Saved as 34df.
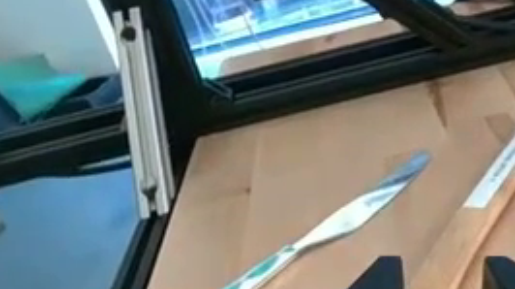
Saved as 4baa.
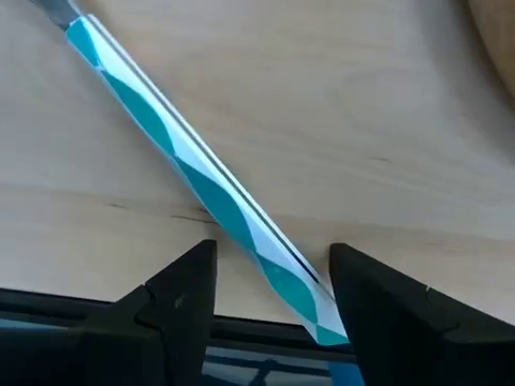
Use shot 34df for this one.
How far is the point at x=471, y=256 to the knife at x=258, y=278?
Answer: The vector from the point at x=471, y=256 to the knife at x=258, y=278 has a length of 10.7 cm.
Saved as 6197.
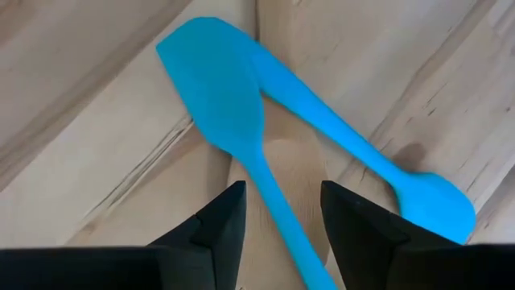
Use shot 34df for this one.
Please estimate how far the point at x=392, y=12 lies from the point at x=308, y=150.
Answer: Going straight from the point at x=392, y=12 to the point at x=308, y=150 covers 12.3 cm.
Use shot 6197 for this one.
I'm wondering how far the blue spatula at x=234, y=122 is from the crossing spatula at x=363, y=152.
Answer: The vector from the crossing spatula at x=363, y=152 to the blue spatula at x=234, y=122 has a length of 7.4 cm.
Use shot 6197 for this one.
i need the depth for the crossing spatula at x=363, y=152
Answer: The distance between the lens and the crossing spatula at x=363, y=152 is 14.4 cm.
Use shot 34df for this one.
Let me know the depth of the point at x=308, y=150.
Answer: In camera coordinates, the point at x=308, y=150 has a depth of 44.0 cm.
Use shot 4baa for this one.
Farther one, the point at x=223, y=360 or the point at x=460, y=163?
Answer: When the point at x=223, y=360 and the point at x=460, y=163 are compared by camera distance, the farther is the point at x=223, y=360.
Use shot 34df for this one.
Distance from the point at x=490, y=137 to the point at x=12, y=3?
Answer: The real-world distance between the point at x=12, y=3 and the point at x=490, y=137 is approximately 337.7 cm.
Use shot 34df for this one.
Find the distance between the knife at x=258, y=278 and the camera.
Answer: The knife at x=258, y=278 has a depth from the camera of 31.9 cm.
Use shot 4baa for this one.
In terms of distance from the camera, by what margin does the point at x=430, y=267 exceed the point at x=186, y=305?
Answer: Relative to the camera, the point at x=430, y=267 is deeper than the point at x=186, y=305 by 3.1 cm.
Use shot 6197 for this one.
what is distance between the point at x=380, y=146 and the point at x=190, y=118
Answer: The real-world distance between the point at x=380, y=146 and the point at x=190, y=118 is approximately 11.2 cm.
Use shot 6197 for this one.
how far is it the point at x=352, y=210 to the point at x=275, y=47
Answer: The actual distance between the point at x=352, y=210 and the point at x=275, y=47 is close to 10.0 cm.
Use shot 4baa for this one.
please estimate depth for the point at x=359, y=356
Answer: The z-distance from the camera to the point at x=359, y=356 is 8.6 cm.
